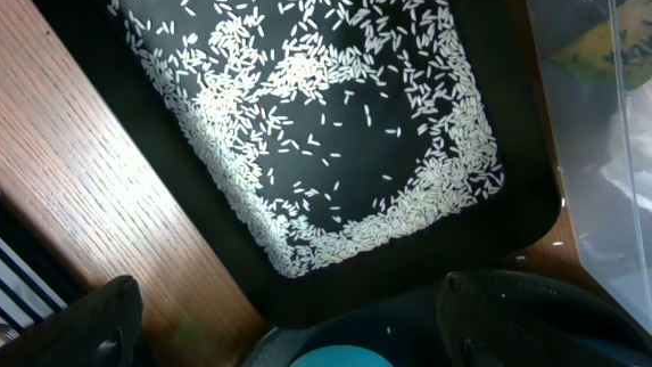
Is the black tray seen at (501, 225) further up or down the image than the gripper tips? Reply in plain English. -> The black tray seen at (501, 225) is further up in the image.
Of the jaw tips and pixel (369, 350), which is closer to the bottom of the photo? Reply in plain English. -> Pixel (369, 350) is nearer the bottom of the photo than the jaw tips.
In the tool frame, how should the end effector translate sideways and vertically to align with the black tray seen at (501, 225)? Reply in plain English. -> Move 13 cm right and 6 cm down.
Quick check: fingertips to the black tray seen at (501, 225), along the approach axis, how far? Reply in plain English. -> 12 cm from the fingertips.
